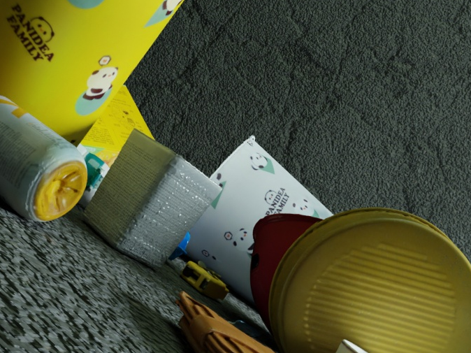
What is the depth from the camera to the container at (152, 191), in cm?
68.7
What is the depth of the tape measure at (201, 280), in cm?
79.0
